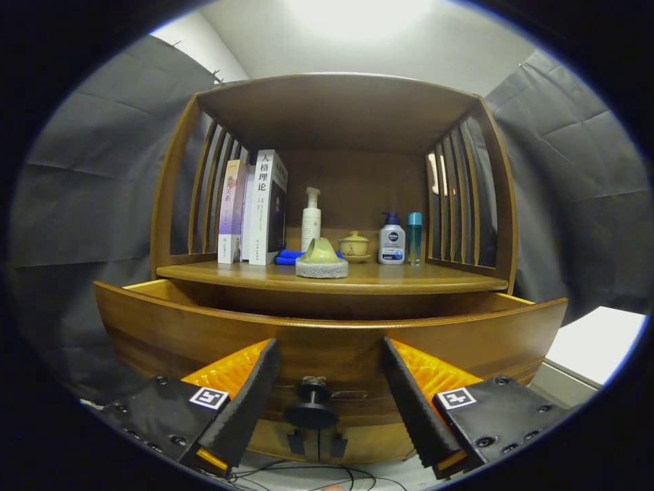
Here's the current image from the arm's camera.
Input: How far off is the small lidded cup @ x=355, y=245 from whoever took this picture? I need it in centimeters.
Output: Around 50.5 centimeters.
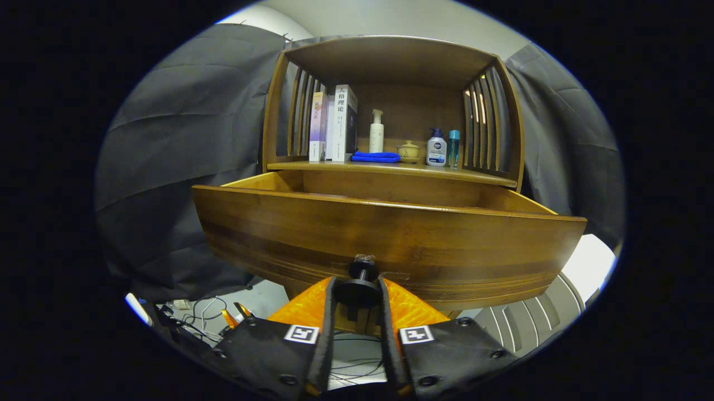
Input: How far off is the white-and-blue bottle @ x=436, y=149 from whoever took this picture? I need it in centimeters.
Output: Around 50.9 centimeters.
